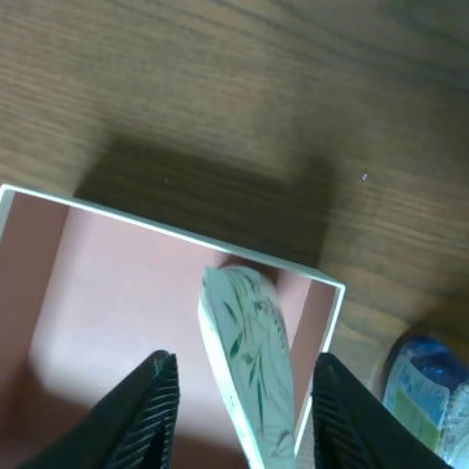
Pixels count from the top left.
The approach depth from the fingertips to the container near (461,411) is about 8.5 cm.
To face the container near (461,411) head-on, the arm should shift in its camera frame down.
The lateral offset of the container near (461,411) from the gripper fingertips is 11.2 cm to the right.
